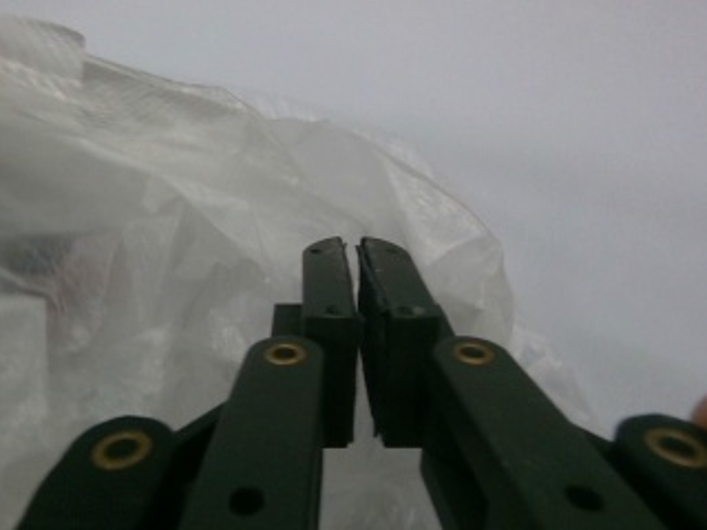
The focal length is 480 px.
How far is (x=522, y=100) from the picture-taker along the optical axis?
0.17 meters

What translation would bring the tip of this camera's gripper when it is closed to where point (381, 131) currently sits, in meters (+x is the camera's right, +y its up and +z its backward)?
(0.007, 0.052, -0.050)

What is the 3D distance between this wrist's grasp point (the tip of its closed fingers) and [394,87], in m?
0.09

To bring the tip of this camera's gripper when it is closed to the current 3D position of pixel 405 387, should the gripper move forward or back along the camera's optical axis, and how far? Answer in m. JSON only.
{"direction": "back", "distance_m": 0.035}

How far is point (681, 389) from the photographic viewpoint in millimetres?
116

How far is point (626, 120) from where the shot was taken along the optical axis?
0.16 m

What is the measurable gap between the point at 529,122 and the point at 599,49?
4.6 cm

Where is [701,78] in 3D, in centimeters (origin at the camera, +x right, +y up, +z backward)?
(11.5, 6.2, -16.5)

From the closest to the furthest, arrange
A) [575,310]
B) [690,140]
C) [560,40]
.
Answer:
[575,310], [690,140], [560,40]

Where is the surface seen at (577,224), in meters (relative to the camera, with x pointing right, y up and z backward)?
(0.063, 0.012, -0.140)

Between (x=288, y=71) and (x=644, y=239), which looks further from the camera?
(x=288, y=71)

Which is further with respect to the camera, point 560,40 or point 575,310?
point 560,40

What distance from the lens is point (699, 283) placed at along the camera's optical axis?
129 millimetres

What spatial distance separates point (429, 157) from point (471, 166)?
0.044 feet

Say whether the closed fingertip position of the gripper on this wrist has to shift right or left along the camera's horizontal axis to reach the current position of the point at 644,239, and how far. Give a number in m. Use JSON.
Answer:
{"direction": "right", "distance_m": 0.078}

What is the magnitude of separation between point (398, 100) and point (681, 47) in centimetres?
10.0

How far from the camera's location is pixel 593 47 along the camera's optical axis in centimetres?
17.7

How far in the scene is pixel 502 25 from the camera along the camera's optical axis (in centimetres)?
18.7

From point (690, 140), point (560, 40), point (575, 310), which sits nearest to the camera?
point (575, 310)

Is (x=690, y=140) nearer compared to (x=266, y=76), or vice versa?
(x=690, y=140)

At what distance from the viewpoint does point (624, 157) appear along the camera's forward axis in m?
0.15

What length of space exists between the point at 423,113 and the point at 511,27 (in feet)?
0.18

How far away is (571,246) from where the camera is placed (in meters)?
0.14

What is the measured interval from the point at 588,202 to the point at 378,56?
9.3 cm

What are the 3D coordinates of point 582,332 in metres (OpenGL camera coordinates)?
(0.057, -0.017, -0.124)

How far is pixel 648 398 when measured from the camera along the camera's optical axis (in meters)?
0.12

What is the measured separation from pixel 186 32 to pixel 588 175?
16.5 centimetres
